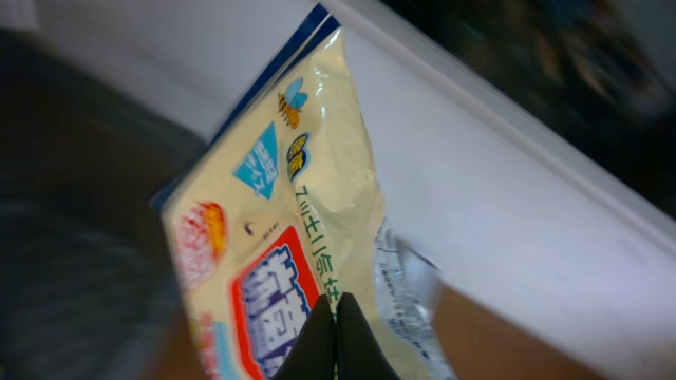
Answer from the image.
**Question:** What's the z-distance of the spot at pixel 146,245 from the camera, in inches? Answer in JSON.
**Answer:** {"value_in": 19.5}

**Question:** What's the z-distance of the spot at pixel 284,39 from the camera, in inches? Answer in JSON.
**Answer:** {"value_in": 18.3}

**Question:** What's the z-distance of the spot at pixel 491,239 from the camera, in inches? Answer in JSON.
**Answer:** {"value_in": 25.1}

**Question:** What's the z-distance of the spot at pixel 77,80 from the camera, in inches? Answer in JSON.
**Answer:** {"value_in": 22.4}

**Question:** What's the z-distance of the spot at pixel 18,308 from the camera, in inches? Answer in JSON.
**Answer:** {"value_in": 15.7}

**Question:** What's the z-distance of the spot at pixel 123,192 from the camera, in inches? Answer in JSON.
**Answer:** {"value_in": 20.4}

